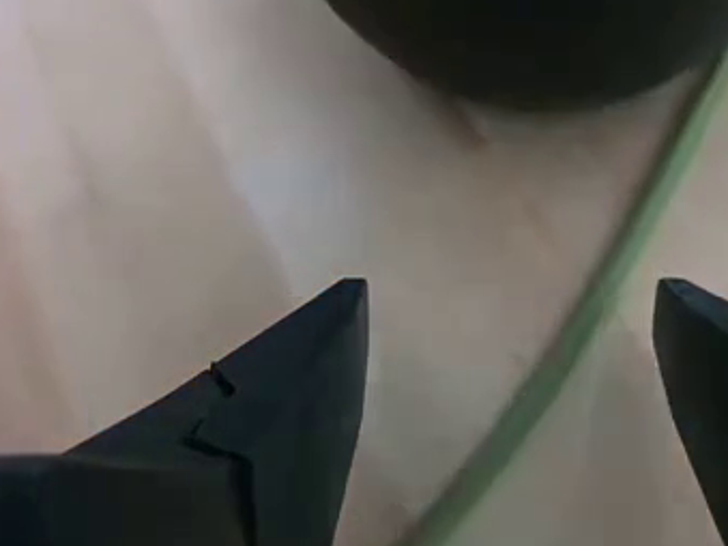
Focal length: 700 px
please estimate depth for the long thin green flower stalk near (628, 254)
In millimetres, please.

~121 mm

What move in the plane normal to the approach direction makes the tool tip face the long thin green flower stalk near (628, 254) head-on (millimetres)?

right: 18 mm, then up: 3 mm

